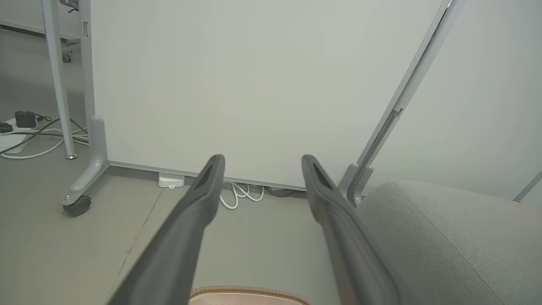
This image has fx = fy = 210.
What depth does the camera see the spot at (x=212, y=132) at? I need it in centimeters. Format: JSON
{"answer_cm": 71.1}

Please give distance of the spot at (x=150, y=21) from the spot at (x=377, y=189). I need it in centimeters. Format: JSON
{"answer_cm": 80.8}

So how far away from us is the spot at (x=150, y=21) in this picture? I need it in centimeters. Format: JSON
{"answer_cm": 53.2}

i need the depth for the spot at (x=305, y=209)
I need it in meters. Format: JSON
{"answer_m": 0.892}

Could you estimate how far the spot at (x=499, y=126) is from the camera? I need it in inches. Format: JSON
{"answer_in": 33.3}

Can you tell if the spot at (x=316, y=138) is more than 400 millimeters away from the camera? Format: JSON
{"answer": true}

